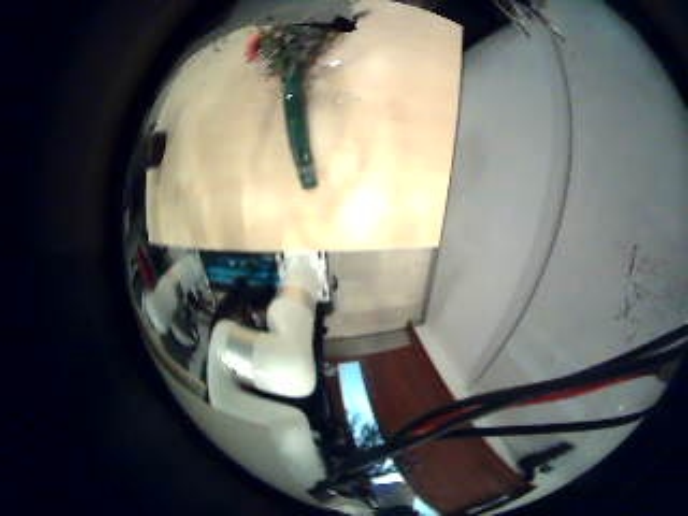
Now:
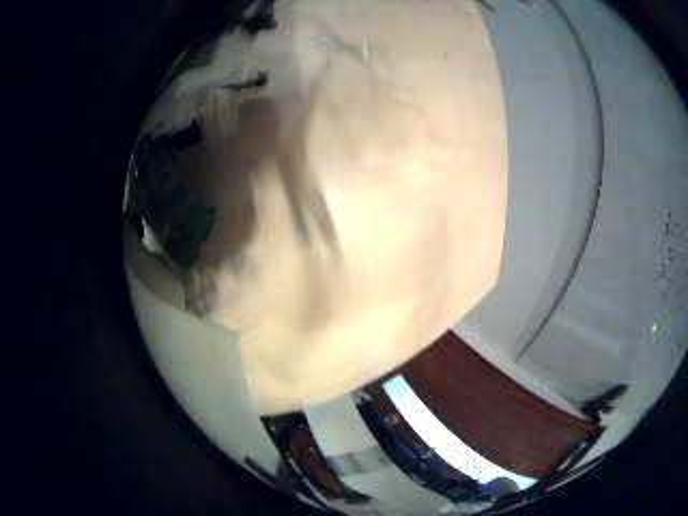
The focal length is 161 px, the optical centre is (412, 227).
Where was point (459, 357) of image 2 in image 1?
[416, 365]
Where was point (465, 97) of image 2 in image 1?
[424, 137]
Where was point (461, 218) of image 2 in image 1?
[411, 181]
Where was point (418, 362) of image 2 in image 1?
[379, 358]
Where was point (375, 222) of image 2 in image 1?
[378, 165]
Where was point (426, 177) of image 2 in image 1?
[398, 160]
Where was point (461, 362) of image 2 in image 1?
[417, 371]
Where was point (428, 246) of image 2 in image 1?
[393, 184]
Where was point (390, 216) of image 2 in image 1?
[383, 166]
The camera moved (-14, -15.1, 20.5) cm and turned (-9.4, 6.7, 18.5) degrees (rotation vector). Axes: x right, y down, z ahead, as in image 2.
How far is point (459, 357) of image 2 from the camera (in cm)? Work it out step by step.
Same point in image 1: (416, 365)
Lens distortion: too large to triangulate
Depth ≈ 109.3 cm
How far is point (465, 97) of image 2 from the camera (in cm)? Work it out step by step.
Same point in image 1: (424, 137)
Lens distortion: too large to triangulate
Depth ≈ 11.6 cm
